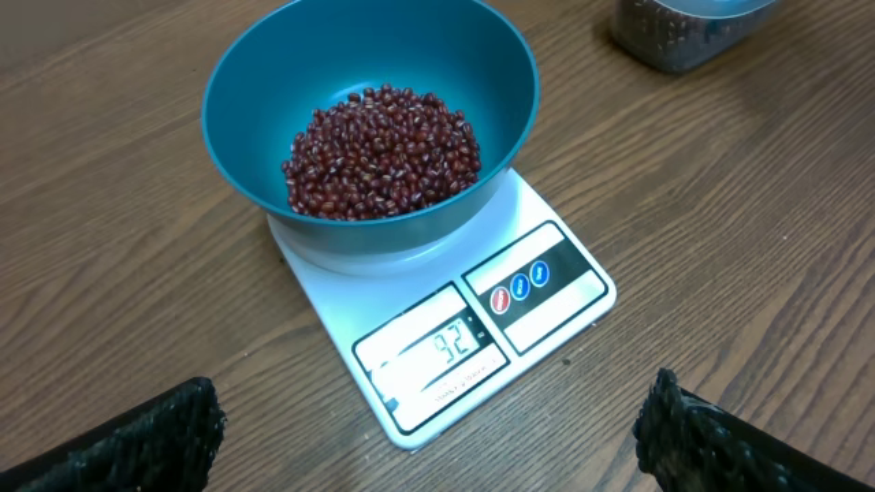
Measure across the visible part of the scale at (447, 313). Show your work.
Actual size ≈ 15.1 cm
Edge pixels: (332, 339), (551, 210)
Apparent size = √((551 - 332)² + (339 - 210)²) = 254 px
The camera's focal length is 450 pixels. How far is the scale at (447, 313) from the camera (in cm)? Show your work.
Depth = focal length · actual size / apparent size = 450 · 15.1 / 254 = 26.8 cm
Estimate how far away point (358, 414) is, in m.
0.24
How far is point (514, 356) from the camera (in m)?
0.24
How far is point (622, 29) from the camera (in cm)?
36.0
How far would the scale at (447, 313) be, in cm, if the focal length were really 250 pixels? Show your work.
Depth = focal length · actual size / apparent size = 250 · 15.1 / 254 = 14.9 cm
